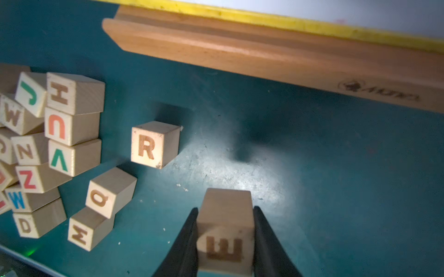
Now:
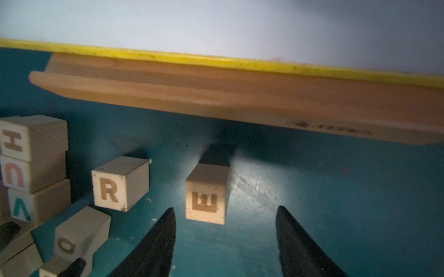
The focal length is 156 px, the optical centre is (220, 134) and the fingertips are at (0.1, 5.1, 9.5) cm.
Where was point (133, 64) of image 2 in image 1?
[197, 20]
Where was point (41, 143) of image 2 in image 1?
[84, 99]
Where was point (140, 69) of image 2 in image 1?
[204, 25]
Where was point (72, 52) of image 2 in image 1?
[140, 5]
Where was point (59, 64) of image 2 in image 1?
[127, 16]
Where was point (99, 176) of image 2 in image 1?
[138, 133]
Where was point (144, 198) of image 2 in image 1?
[171, 164]
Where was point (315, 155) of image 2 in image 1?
[344, 133]
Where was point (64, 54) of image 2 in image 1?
[131, 7]
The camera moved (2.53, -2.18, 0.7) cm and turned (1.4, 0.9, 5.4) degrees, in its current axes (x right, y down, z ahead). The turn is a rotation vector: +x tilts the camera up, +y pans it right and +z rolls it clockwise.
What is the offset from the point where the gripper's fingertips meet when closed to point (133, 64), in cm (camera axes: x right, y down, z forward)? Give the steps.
In image 1: (197, 20)
Lens distortion: small
Corrected for the turn = (197, 20) rotated by (-1.4, -0.9, -5.4) degrees = (185, 28)
Parallax in x = 185 - 133 = 52 px
Pixels from centre = 185 - 220 = -35 px
Depth = (focal length * move right - pixels from centre * move ahead) / parallax = (156 * 2.53 - (-35) * 0.7) / 52 = (394.68 - (-24.5)) / 52 = 419.18 / 52 = 8.1 cm
Right of the camera: about -4.6 cm
Down from the camera: about -3.4 cm
From the fingertips = (right, down, depth) - fingertips = (-4.6, -3.4, 8.1) - (0.1, 5.1, 9.5) = (-4.7, -8.5, -1.4) cm
Is that point where the fingertips would close? no
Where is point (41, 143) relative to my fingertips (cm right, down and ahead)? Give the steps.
In image 1: (84, 99)
Lens distortion: small
Corrected for the turn = (84, 99) rotated by (-1.4, -0.9, -5.4) degrees = (78, 116)
Parallax in x = 78 - 41 = 37 px
Pixels from centre = 78 - 220 = -142 px
Depth = (focal length * move right - pixels from centre * move ahead) / parallax = (156 * 2.53 - (-142) * 0.7) / 37 = (394.68 - (-99.4)) / 37 = 494.08 / 37 = 13.4 cm
Right of the camera = (x - centre x) * depth / focal length = (41 - 220) * 13.4 / 156 = -15.4 cm
Down from the camera = (y - centre y) * depth / focal length = (143 - 134) * 13.4 / 156 = 0.8 cm
From the fingertips = (right, down, depth) - fingertips = (-15.4, 0.8, 13.4) - (0.1, 5.1, 9.5) = (-15.5, -4.3, 3.9) cm
Is that point where the fingertips would close? no
